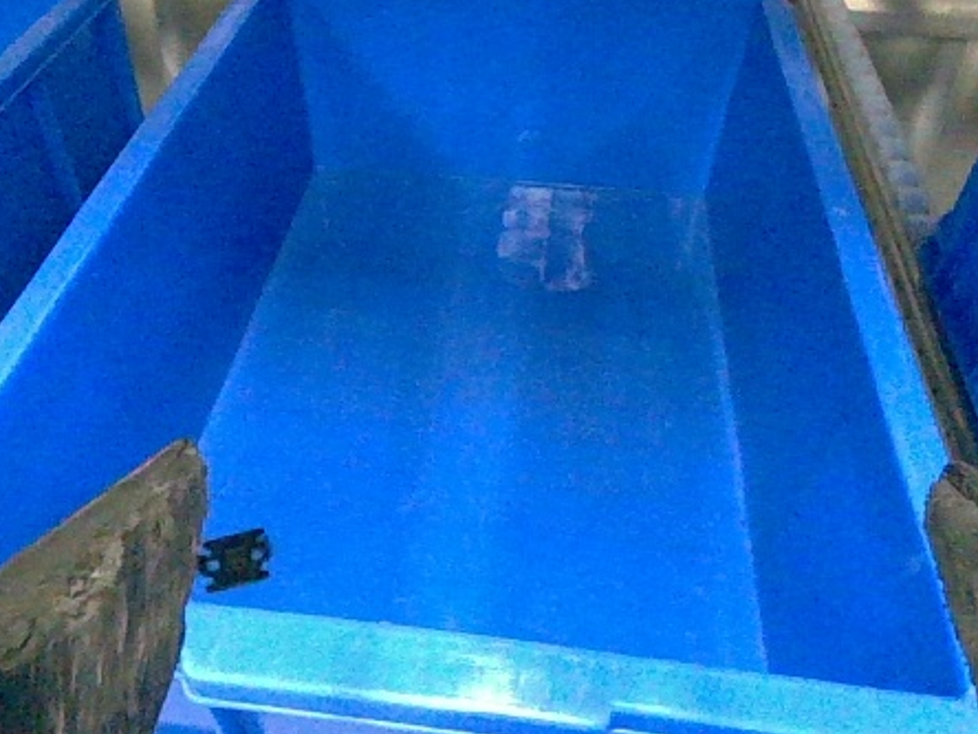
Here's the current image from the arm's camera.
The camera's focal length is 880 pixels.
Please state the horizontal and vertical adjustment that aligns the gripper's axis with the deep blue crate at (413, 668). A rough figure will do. 3 centimetres to the left, then 13 centimetres down
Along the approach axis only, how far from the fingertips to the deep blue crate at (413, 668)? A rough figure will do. 7 centimetres
